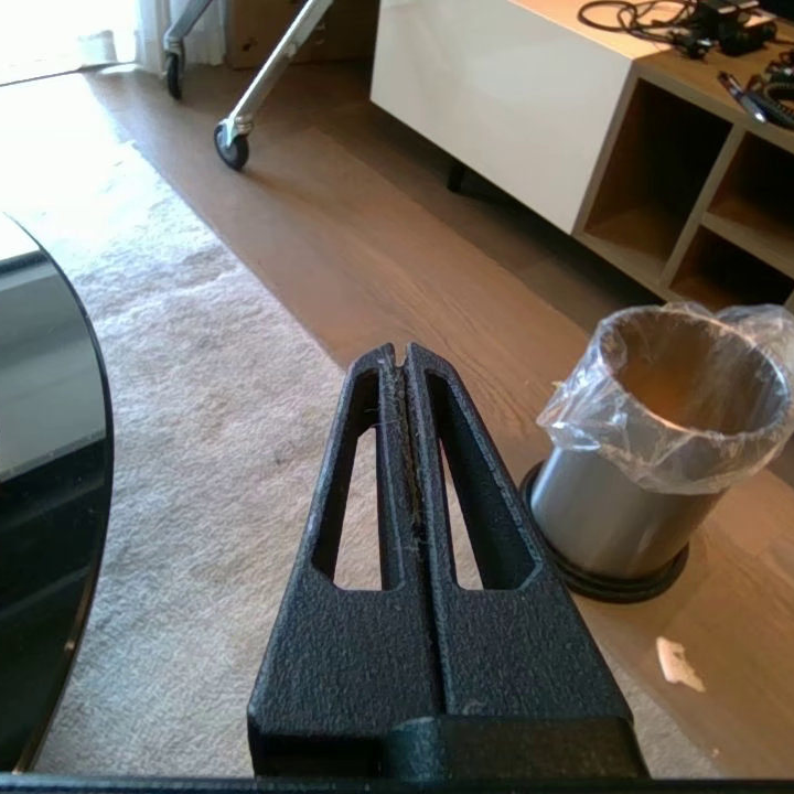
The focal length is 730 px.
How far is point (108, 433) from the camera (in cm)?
46.1
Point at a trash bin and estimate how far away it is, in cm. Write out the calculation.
Position in the image: (639, 472)
Edge pixels: (577, 365), (727, 488)
Span in the image = √((727 - 577)² + (488 - 365)²) = 194 px
Actual span ≈ 18.1 cm
Depth = focal length · actual span / span in the image = 730 · 18.1 / 194 = 68.1 cm
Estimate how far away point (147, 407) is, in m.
1.060
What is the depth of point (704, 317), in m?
0.797
